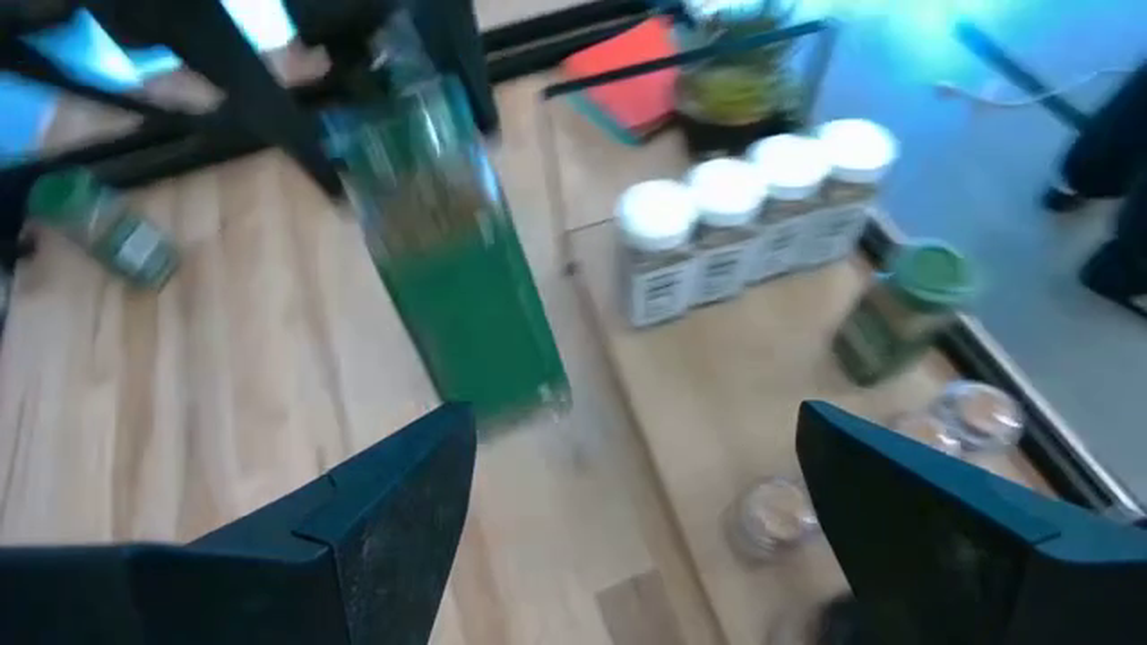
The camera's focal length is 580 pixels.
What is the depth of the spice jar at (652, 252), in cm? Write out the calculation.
Physical size ≈ 4.0 cm
Edges: (623, 256), (689, 249)
Size in pixels = √((689 − 623)² + (256 − 249)²) = 66 px
Depth = focal length × physical size / size in pixels = 580 × 4.0 / 66 = 35.2 cm
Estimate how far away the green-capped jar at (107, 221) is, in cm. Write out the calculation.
Physical size ≈ 5.0 cm
Edges: (87, 253), (123, 199)
Size in pixels = √((123 − 87)² + (253 − 199)²) = 65 px
Depth = focal length × physical size / size in pixels = 580 × 5.0 / 65 = 44.6 cm
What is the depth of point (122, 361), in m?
0.484
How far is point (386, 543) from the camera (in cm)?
7.0
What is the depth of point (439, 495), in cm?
8.6
